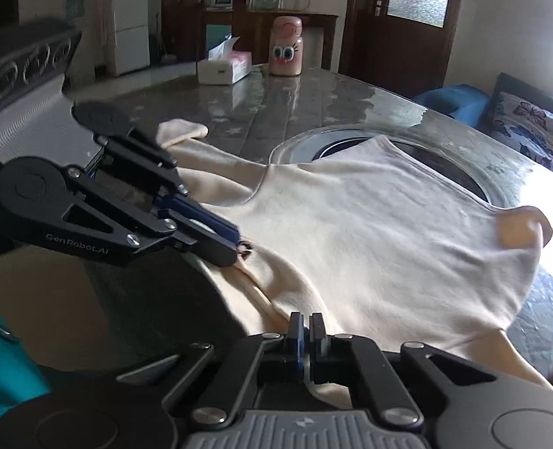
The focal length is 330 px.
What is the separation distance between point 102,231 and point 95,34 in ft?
14.38

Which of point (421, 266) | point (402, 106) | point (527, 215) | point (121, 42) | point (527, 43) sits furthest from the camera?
point (121, 42)

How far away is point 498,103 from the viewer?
1.40 metres

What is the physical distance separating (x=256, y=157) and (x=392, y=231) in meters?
0.19

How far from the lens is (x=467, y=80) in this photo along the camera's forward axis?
1642 mm

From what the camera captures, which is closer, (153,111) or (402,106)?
(153,111)

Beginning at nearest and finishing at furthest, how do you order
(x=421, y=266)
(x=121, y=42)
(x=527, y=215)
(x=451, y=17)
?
(x=421, y=266), (x=527, y=215), (x=451, y=17), (x=121, y=42)

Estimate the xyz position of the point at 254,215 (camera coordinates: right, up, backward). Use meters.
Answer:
(-0.019, 0.008, -0.290)

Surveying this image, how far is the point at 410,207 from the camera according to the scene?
332mm

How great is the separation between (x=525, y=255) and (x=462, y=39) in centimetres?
197.8

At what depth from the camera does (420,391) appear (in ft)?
0.22

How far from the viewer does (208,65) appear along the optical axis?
2.091 ft

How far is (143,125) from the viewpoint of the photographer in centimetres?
48.6

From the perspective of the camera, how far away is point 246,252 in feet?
0.67

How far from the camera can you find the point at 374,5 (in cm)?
206.0

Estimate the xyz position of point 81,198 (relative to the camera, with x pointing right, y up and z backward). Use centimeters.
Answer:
(-10.6, 1.5, -15.3)

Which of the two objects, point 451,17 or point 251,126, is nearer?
point 251,126

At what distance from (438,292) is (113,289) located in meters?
0.26

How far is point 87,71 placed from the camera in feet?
10.85

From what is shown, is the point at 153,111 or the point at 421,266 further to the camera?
the point at 153,111

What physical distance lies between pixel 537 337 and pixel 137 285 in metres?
0.34

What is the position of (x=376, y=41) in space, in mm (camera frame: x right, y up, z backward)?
(737, 1436, -2161)

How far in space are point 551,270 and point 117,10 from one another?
420.8 centimetres
